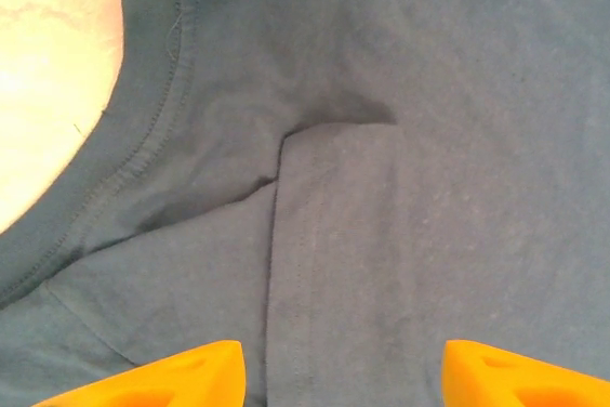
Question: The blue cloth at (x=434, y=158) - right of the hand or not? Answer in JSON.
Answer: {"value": true}

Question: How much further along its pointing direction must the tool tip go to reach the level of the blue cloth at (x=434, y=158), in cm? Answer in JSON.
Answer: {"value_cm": 12.4}

